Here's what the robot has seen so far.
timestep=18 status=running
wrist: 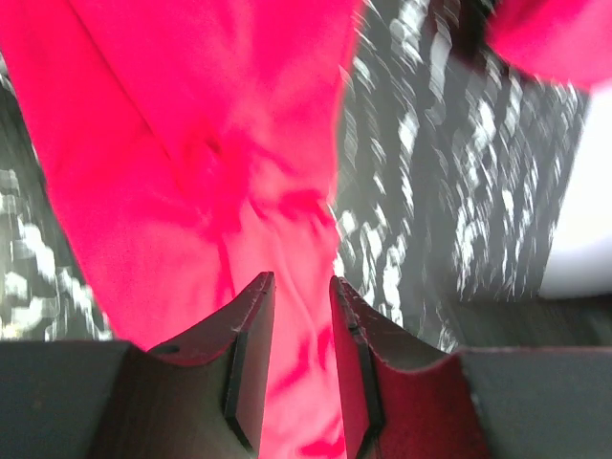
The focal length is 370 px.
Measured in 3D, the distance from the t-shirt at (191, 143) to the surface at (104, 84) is 0.054 m.
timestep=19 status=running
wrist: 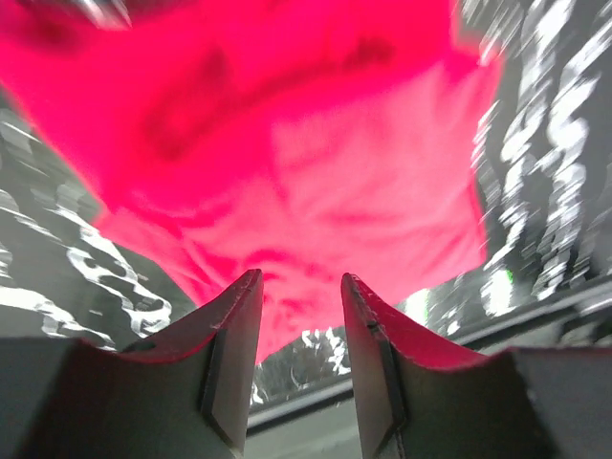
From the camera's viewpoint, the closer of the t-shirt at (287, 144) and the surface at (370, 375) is the surface at (370, 375).
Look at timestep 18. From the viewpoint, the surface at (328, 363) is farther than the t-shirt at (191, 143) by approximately 0.159 m.
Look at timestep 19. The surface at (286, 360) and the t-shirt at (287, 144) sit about 0.201 m from each other.
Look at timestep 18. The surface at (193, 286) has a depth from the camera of 0.265 m.
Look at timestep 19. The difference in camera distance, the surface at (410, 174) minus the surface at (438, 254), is -0.036 m.
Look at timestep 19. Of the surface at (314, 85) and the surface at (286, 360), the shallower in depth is the surface at (314, 85).
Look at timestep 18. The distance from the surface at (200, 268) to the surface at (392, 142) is 0.199 m.
